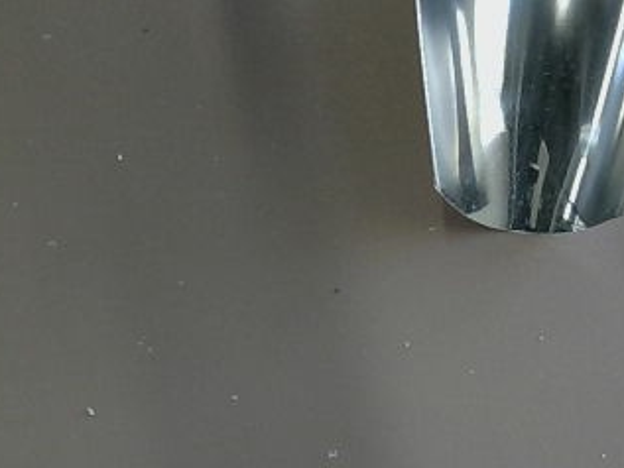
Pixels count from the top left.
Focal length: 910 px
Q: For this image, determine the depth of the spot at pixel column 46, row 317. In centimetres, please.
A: 36.6cm
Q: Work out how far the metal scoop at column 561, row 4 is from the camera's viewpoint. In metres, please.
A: 0.304m
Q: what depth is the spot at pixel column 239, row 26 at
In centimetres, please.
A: 34.8cm
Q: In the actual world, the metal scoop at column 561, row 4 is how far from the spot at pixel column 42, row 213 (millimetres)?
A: 210mm
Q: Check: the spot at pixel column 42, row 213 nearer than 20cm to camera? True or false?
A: False
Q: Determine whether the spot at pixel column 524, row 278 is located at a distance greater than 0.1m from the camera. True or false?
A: True
